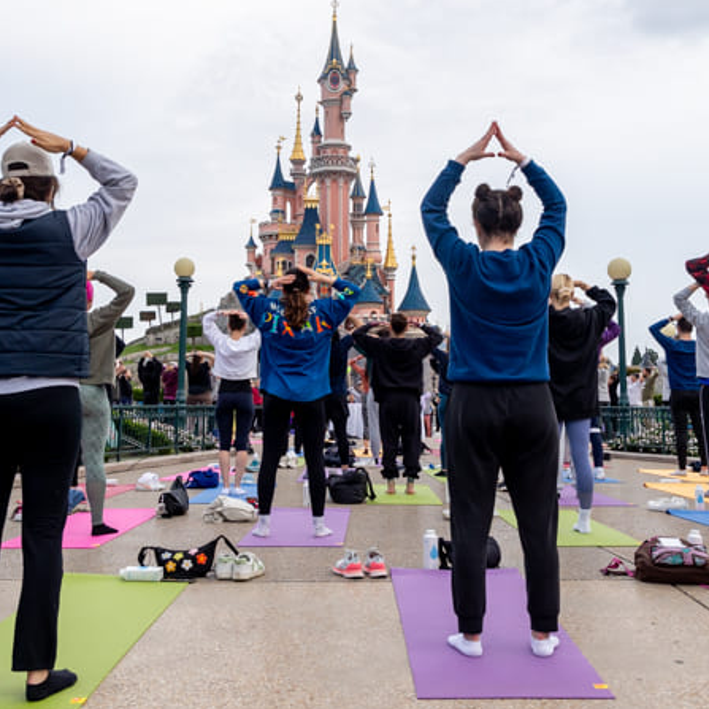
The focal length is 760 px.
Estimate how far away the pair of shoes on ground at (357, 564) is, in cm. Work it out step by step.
Opposite edges: (332, 569), (387, 567)
Actual size ≈ 35.7 cm
Apparent size = sqrt((387 - 332)^2 + (569 - 567)^2) = 55 px
Depth = focal length * actual size / apparent size = 760 * 35.7 / 55 = 493.3 cm
